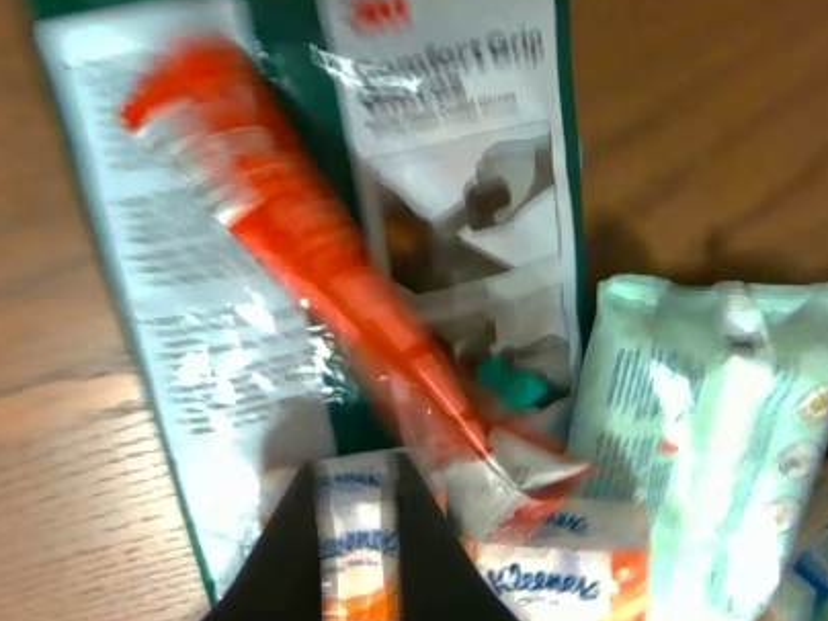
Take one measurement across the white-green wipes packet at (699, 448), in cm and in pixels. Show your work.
True size ≈ 7.6 cm
Opposite edges: (573, 423), (814, 472)
Size in the image = √((814 - 573)² + (472 - 423)²) = 246 px
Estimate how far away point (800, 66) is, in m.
0.18
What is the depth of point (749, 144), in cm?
19.1
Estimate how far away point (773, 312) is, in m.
0.19
